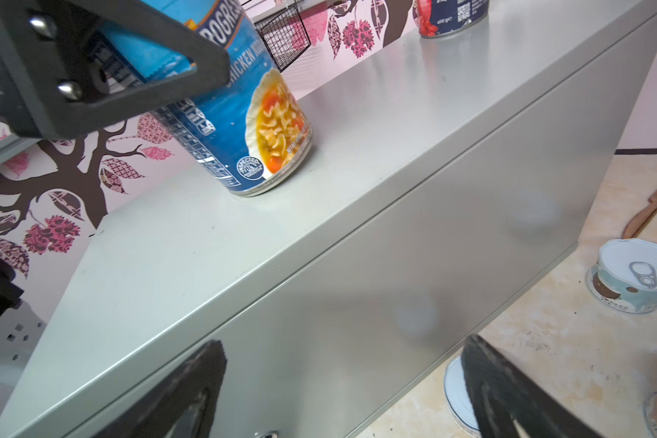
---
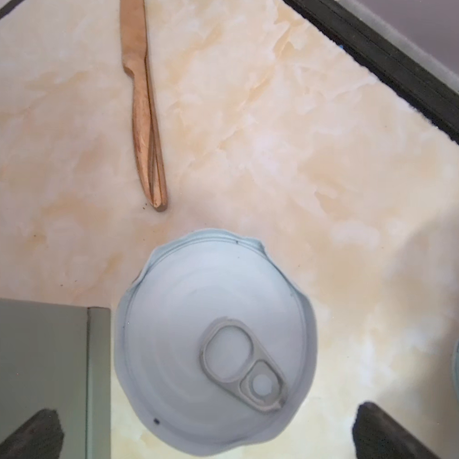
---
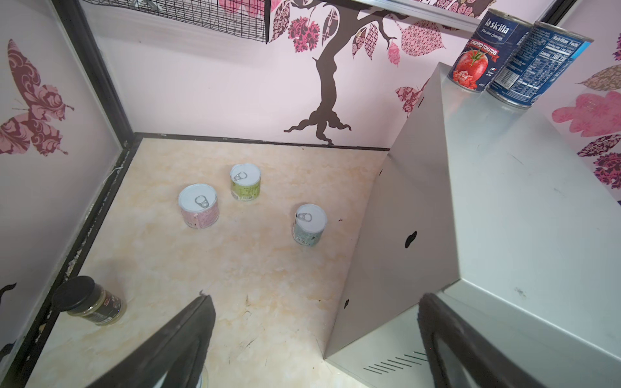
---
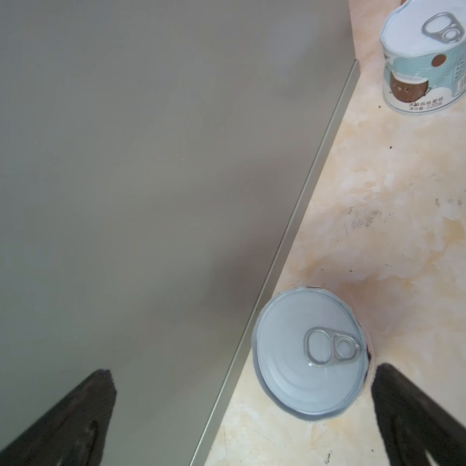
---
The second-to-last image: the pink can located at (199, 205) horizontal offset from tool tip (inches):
9 left
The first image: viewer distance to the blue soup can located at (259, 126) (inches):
6
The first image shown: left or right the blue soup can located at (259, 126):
left
